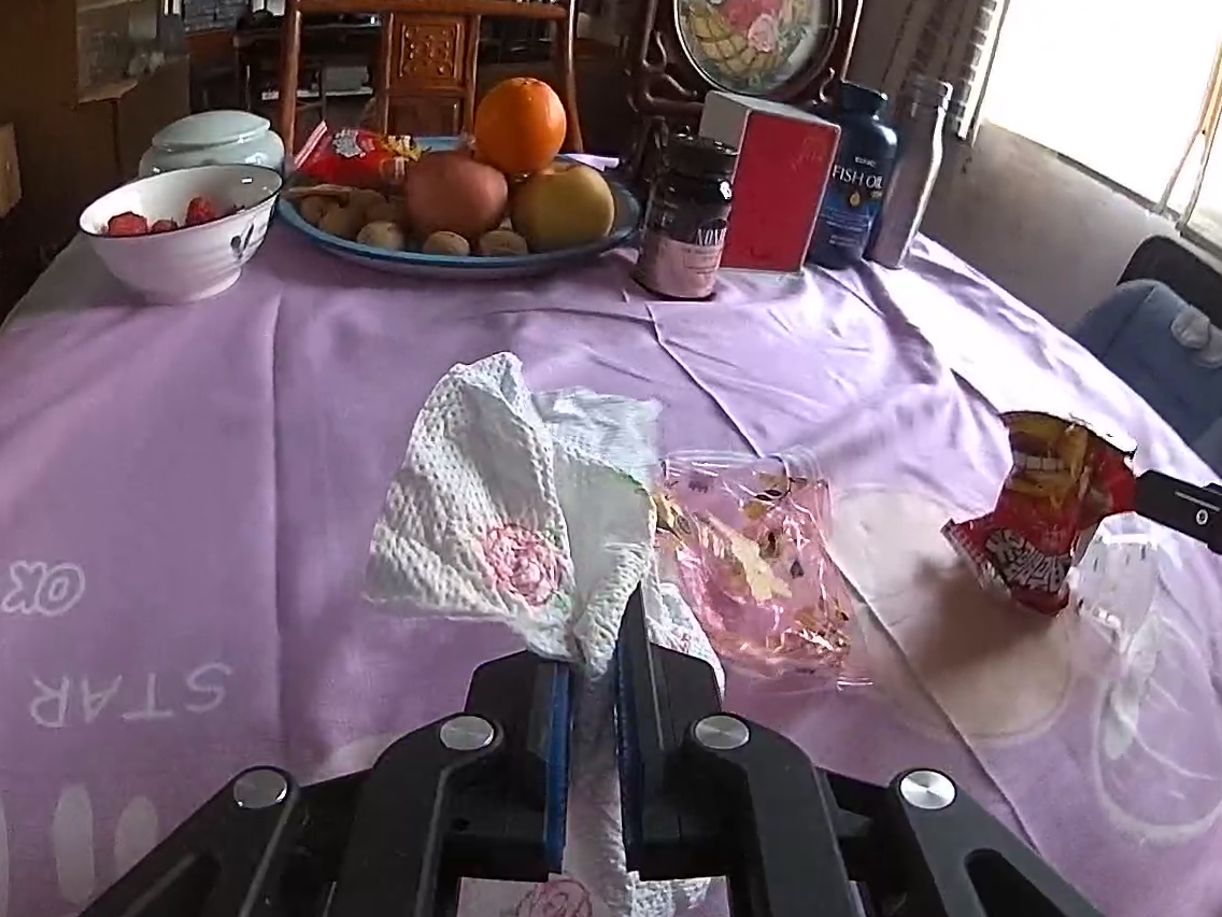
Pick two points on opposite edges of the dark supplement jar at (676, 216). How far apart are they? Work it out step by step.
Real size ≈ 5.8 cm
Edges: (647, 210), (727, 227)
Size in pixels = √((727 - 647)² + (227 - 210)²) = 82 px
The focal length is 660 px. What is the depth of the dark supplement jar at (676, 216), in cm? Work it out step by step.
Distance = focal length × real size / size in pixels = 660 × 5.8 / 82 = 46.7 cm
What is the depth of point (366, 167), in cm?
49.5
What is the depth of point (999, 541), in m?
0.272
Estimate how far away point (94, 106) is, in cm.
140.0
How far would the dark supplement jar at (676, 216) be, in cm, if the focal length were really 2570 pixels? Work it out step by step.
Distance = focal length × real size / size in pixels = 2570 × 5.8 / 82 = 181.8 cm
